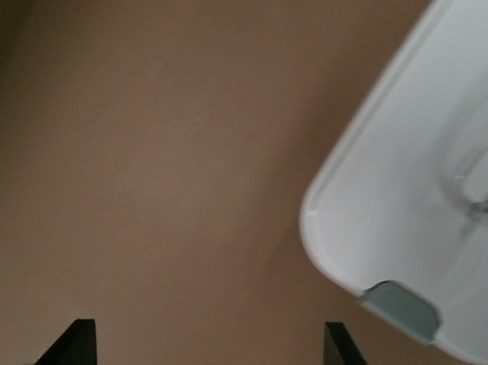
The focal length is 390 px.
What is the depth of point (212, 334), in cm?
35.8
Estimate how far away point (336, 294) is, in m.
0.33
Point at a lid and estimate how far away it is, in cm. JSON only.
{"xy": [412, 181], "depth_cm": 30.1}
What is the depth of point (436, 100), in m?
0.29
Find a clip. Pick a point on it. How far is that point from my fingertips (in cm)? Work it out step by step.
Where the fingertips would meet: pixel (211, 330), depth ≈ 16.4 cm
Clip: pixel (402, 307), depth ≈ 31.4 cm
Ahead = object depth − fingertip depth = 31.4 − 16.4 = 15.0 cm
Right of the fingertips ≈ 14.7 cm
Down from the fingertips ≈ 3.9 cm
Distance = √(ahead² + right² + down²) = √(15.0² + 14.7² + 3.9²) = 21.4 cm
